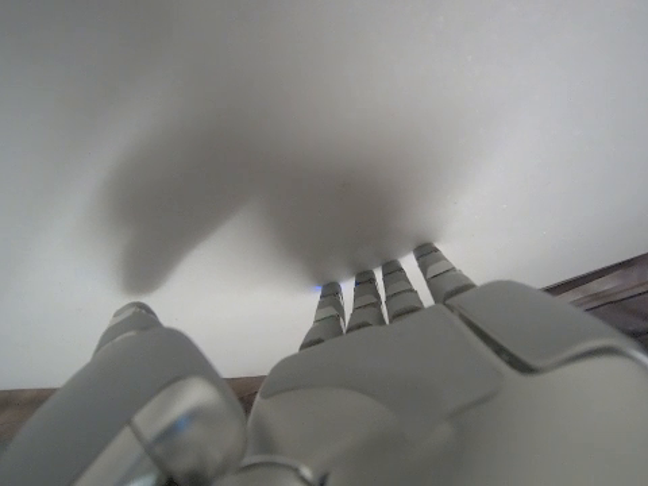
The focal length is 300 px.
Q1. What's the 3D distance point (x=616, y=326) to point (x=631, y=292)?
A1. 4.7 cm

Q2. What's the 3D distance point (x=613, y=315) to point (x=635, y=273)?
A2. 6.0 cm

Q3. the camera and point (x=613, y=315) less than 32 cm apart? (Y/N)
A3. N

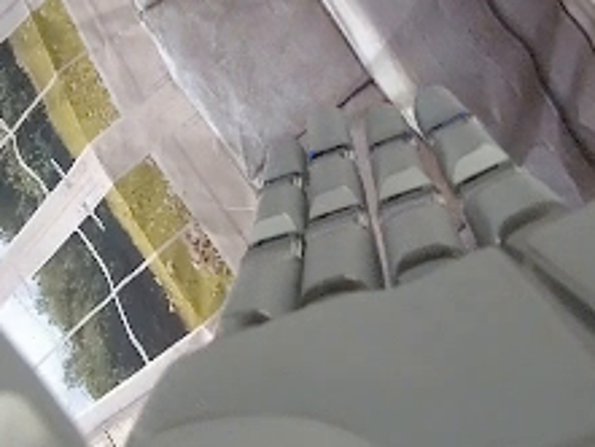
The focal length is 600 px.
Q4. What's the 3D distance point (x=469, y=41) to point (x=127, y=100)?
A4. 31.2 cm

Q5. What's the 3D distance point (x=111, y=114) to point (x=267, y=117)?
A5. 14.6 cm

Q6. the camera and point (x=469, y=41) less than 20 cm apart? (Y/N)
A6. N

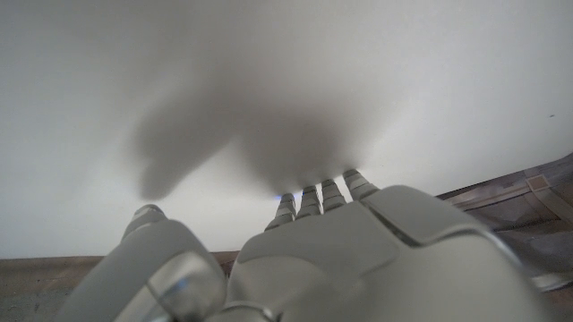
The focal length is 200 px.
Q7. What's the 3D distance point (x=493, y=215) to point (x=517, y=165)?
A7. 17.7 cm

Q8. What's the 3D distance point (x=480, y=196) to point (x=517, y=205)?
A8. 5.2 cm

Q9. the camera and point (x=517, y=165) less than 11 cm apart? (Y/N)
A9. N

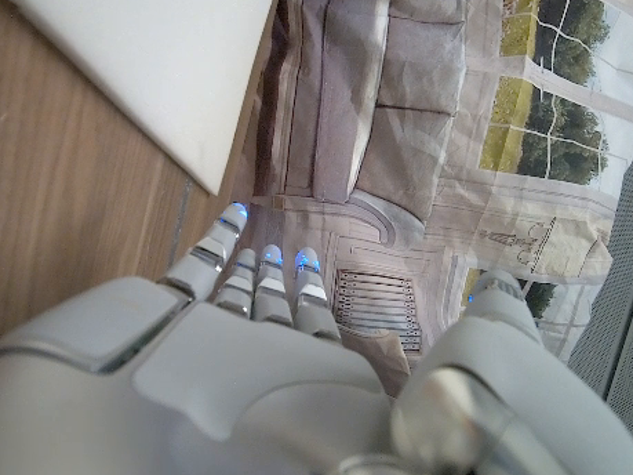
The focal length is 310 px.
Q10. What's the 3D distance point (x=403, y=221) to point (x=164, y=51)?
A10. 51.2 cm

Q11. What's the 3D distance point (x=528, y=264) to point (x=72, y=285)?
A11. 72.7 cm

Q12. the camera and point (x=528, y=264) less than 44 cm apart? (Y/N)
A12. N

